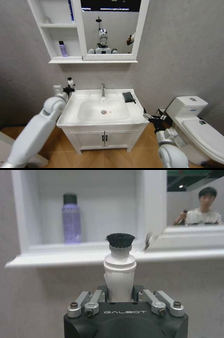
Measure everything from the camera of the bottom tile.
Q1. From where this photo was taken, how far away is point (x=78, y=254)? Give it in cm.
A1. 34.5 centimeters.

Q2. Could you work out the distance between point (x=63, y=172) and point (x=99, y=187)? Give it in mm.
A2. 102 millimeters.

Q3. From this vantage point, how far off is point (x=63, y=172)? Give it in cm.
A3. 40.1 centimeters.

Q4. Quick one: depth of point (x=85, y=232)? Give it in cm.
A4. 42.8 centimeters.

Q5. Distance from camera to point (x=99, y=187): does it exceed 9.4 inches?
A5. Yes.

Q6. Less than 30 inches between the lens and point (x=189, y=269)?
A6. Yes.

